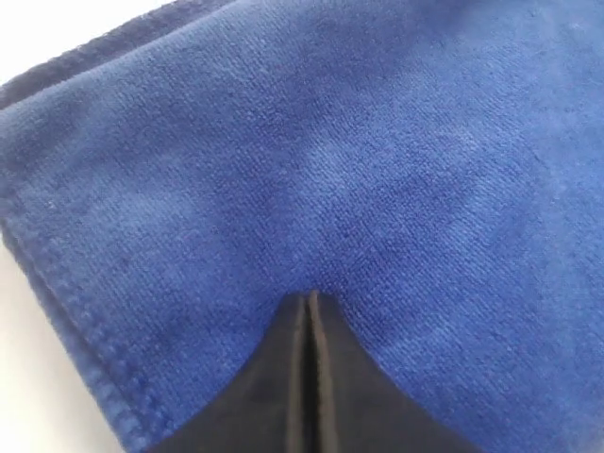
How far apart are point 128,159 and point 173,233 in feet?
0.08

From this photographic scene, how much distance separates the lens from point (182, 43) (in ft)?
0.45

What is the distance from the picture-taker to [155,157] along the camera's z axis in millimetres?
129

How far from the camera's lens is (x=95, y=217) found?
0.398ft

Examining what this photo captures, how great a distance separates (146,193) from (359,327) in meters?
0.07

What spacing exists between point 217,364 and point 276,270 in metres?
0.03

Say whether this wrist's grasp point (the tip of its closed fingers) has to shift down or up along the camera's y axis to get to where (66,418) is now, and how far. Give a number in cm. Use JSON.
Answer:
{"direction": "down", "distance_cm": 2.6}

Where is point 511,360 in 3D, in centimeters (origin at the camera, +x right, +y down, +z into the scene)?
(5.4, 3.9, 11.9)

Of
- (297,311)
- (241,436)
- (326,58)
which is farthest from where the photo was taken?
(326,58)

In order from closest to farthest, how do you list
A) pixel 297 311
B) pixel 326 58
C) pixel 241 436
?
1. pixel 241 436
2. pixel 297 311
3. pixel 326 58

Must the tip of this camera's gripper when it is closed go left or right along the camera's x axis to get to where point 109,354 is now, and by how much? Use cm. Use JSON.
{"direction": "left", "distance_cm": 4.7}

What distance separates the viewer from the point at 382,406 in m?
0.07

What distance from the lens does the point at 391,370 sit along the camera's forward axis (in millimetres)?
116

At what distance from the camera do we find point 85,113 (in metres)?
0.13

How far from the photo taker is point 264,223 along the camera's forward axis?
0.12m

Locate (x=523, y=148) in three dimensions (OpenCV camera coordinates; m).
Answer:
(0.065, -0.017, 0.137)

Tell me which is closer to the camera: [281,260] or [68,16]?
[281,260]

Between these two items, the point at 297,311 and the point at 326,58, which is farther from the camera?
the point at 326,58

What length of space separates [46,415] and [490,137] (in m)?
0.15

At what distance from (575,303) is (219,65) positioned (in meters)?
0.12

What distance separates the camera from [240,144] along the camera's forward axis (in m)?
0.13

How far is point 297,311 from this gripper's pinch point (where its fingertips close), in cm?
1.8

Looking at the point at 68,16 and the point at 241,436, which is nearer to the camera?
the point at 241,436

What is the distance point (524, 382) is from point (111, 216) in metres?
0.11

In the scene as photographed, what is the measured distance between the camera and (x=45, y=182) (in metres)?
0.12

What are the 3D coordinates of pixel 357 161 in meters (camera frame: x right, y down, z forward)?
(0.016, -0.012, 0.131)

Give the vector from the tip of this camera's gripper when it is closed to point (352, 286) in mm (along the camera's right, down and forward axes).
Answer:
(12, -11, 2)
